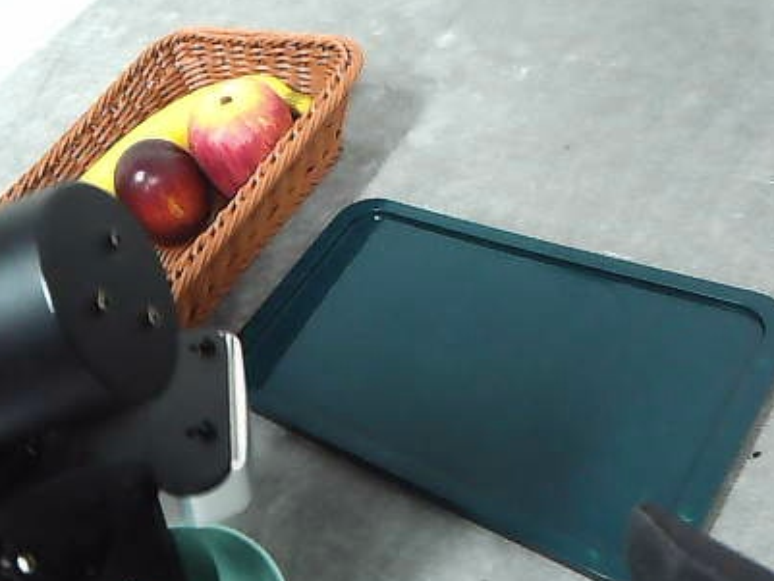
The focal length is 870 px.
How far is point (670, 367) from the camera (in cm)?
40.9
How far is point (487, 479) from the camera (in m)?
0.403
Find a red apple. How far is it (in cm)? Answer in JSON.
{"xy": [238, 124], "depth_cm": 53.7}
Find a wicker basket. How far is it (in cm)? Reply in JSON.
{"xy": [190, 58], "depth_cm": 66.1}
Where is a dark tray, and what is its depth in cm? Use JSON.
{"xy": [551, 387], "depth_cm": 42.4}
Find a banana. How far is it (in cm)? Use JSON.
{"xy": [168, 124], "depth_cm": 59.5}
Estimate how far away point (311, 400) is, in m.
0.467
